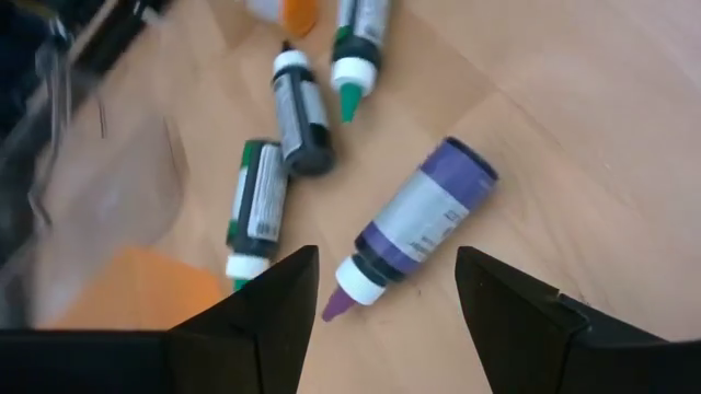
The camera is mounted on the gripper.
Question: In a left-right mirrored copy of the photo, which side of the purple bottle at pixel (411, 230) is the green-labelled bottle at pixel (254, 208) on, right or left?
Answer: right

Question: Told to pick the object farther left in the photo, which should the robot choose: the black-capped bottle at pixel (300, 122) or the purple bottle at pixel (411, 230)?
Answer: the black-capped bottle

